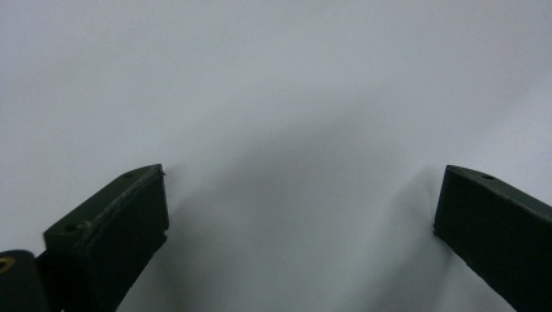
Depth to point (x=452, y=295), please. Estimated at 9.8 centimeters.
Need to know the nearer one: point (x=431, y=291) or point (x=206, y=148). It's point (x=431, y=291).
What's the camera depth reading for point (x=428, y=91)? Its depth is about 13.2 centimeters.
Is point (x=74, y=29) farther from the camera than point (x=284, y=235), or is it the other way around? Point (x=74, y=29), it's more distant.
